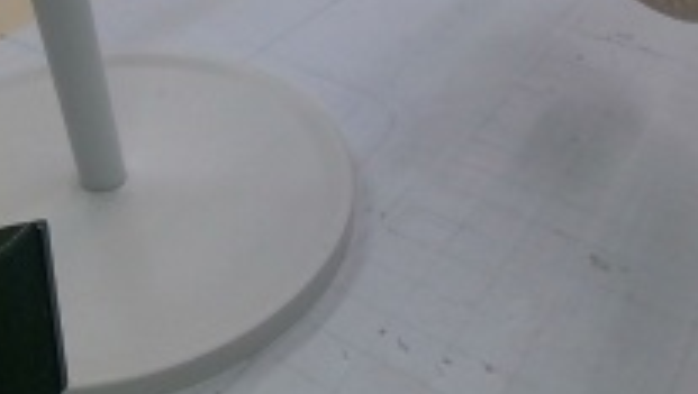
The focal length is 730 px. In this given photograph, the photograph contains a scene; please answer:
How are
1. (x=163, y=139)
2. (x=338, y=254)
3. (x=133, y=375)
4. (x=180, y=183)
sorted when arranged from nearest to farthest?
(x=133, y=375) → (x=338, y=254) → (x=180, y=183) → (x=163, y=139)

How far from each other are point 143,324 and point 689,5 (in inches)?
10.33

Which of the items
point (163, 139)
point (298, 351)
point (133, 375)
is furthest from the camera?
point (163, 139)

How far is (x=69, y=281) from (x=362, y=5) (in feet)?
0.889

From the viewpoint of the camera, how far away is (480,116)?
372 millimetres

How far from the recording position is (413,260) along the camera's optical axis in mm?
292

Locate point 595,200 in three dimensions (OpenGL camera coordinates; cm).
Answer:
(10.8, -0.2, -32.5)

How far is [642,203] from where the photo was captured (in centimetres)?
32.5

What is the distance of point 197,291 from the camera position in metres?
0.262

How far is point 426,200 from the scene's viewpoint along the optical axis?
0.320 meters

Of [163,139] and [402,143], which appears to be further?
[402,143]

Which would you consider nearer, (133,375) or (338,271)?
(133,375)

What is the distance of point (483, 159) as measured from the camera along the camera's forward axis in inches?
13.55

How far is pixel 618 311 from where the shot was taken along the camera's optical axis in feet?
0.906

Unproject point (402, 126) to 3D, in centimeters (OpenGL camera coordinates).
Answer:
(2.6, 3.5, -36.2)

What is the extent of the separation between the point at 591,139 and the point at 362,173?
4.60 inches

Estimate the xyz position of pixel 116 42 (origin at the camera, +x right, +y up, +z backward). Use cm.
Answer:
(-13.2, 8.8, -41.5)

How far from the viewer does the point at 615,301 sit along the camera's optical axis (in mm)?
280

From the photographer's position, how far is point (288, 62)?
40.4cm

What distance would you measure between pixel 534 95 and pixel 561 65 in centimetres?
3.9

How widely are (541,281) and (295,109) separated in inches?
5.58

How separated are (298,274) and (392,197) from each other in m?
0.070

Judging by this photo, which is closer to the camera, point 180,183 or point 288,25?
point 180,183
